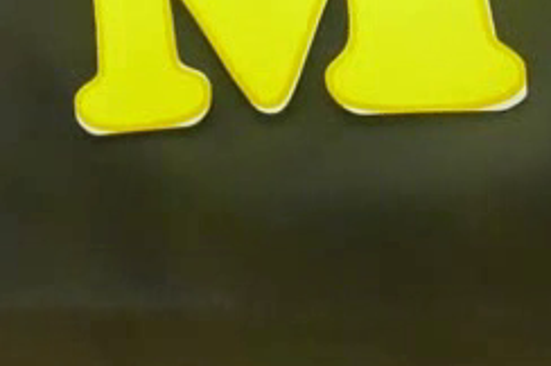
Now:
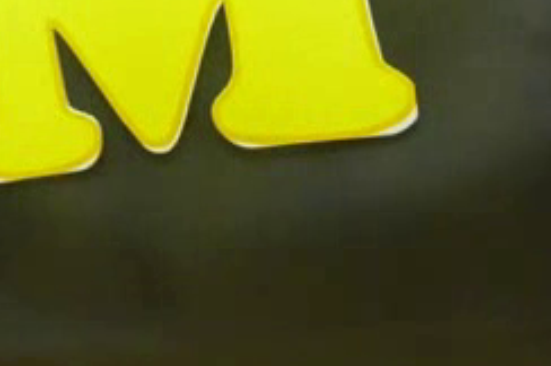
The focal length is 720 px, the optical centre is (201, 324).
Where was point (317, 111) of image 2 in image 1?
[430, 82]
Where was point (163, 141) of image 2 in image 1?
[274, 101]
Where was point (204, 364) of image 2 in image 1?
[290, 332]
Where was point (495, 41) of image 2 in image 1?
out of view
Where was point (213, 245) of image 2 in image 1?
[314, 210]
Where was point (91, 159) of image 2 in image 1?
[198, 115]
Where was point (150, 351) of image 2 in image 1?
[237, 316]
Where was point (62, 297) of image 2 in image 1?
[151, 257]
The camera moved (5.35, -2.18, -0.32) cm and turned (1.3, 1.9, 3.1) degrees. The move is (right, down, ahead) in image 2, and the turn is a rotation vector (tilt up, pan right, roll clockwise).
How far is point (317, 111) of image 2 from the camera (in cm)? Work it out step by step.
In image 1: (430, 82)
Lens distortion: too large to triangulate
Estimated depth: about 47.9 cm
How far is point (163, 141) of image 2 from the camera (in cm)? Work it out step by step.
In image 1: (274, 101)
Lens distortion: too large to triangulate
Estimated depth: about 51.7 cm
